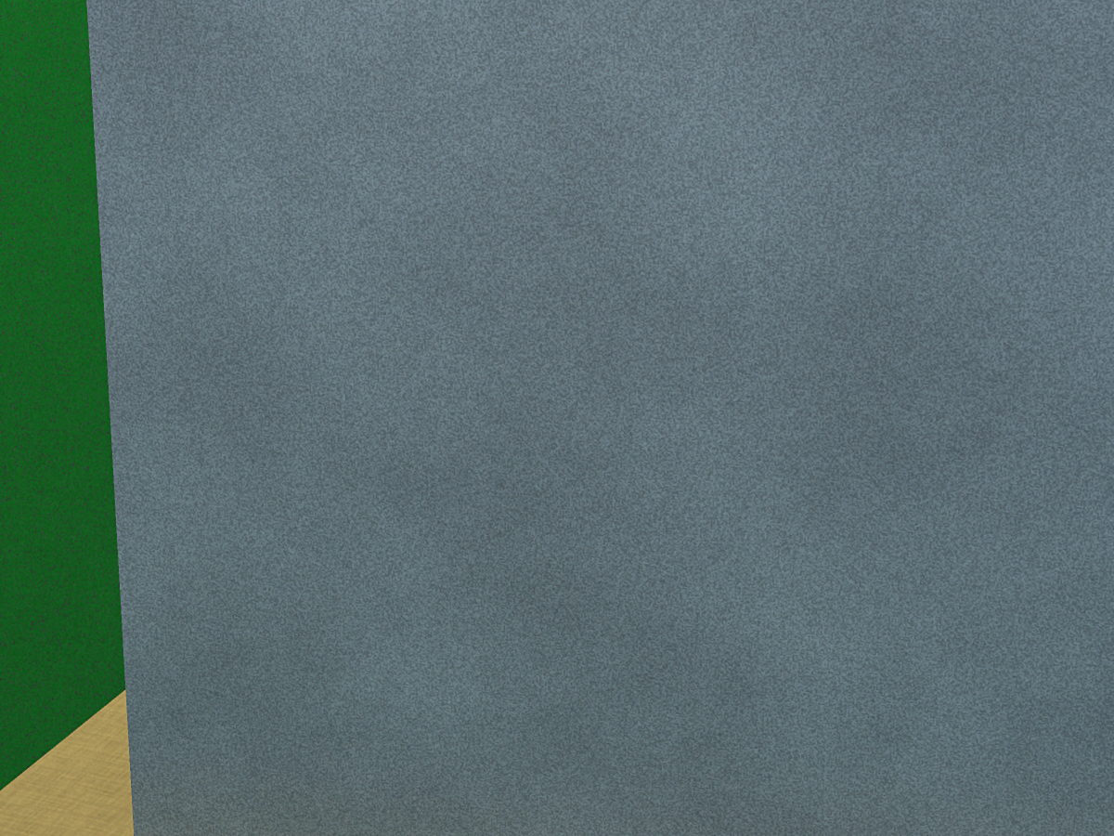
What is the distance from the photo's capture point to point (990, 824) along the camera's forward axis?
637 mm

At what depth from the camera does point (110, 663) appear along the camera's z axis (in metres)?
1.684

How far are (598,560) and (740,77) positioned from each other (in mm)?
109

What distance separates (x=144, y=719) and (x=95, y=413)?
956mm

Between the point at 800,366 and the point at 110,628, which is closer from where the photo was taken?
the point at 800,366

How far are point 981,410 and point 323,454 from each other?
5.50 inches

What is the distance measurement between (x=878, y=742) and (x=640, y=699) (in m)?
0.051

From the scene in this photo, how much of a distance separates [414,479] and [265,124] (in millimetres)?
80

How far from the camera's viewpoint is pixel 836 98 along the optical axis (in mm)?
590

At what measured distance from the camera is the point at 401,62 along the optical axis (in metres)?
0.613

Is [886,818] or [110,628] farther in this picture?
[110,628]

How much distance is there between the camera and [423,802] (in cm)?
67.4

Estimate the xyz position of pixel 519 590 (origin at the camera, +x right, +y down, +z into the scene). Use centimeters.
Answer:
(-0.8, 3.6, 64.8)

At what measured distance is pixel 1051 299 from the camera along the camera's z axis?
59.2 centimetres

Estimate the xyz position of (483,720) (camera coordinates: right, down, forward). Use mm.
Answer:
(-16, 65, 662)

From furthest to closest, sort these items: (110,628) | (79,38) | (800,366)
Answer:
(110,628)
(79,38)
(800,366)

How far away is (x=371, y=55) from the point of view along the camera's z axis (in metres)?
0.614

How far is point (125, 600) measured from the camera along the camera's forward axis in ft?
2.221

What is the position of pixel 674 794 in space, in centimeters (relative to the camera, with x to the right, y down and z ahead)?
(2.5, 8.0, 65.5)

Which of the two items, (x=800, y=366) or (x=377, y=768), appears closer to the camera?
(x=800, y=366)

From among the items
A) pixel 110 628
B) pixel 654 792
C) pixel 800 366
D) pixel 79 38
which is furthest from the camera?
pixel 110 628

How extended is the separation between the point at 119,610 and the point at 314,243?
3.536 ft

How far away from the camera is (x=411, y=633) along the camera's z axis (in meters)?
0.659
